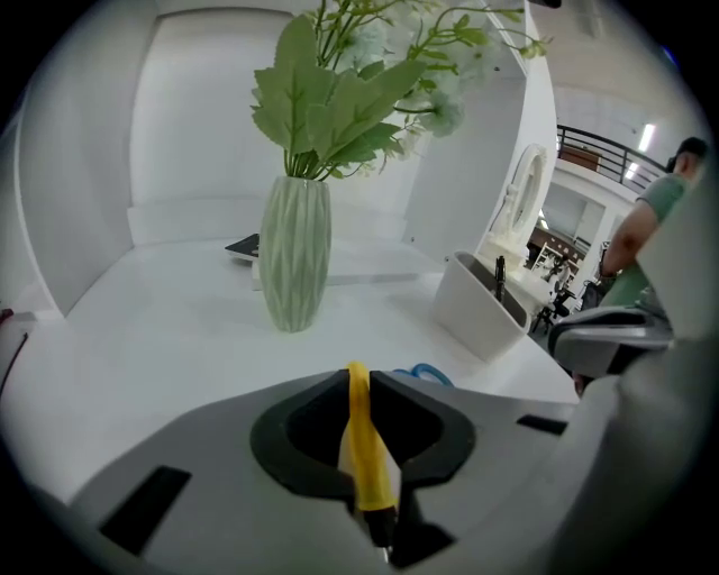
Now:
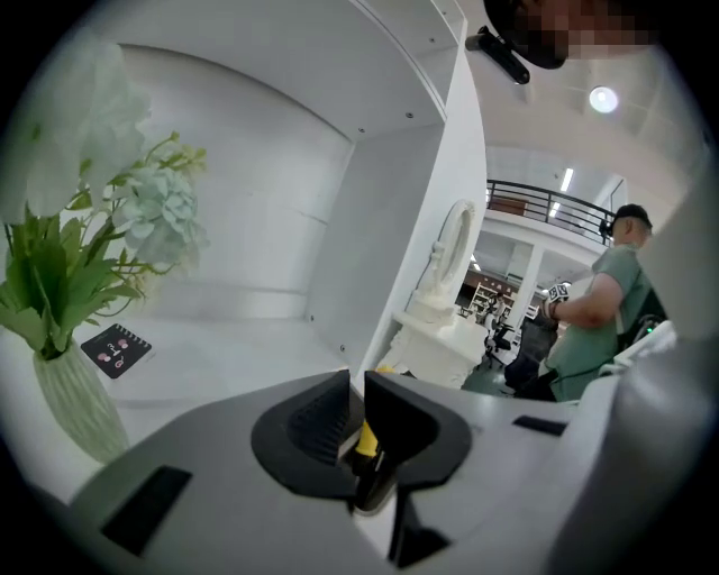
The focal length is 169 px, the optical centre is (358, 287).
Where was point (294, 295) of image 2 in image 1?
[398, 219]
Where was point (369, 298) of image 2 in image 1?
[475, 214]
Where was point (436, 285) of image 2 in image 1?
[508, 230]
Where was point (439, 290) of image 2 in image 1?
[510, 236]
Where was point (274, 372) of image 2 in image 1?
[406, 266]
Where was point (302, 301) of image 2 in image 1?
[403, 224]
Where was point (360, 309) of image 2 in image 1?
[466, 224]
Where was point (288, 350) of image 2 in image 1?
[406, 257]
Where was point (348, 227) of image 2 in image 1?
[450, 158]
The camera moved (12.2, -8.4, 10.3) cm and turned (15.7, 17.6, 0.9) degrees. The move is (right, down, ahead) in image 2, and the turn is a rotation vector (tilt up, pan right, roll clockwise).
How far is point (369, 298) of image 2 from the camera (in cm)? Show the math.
In image 1: (475, 214)
Lens distortion: too large to triangulate
Depth by eye ≈ 30.2 cm
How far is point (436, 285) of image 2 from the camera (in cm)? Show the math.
In image 1: (508, 230)
Lens distortion: too large to triangulate
Depth by eye ≈ 101.8 cm
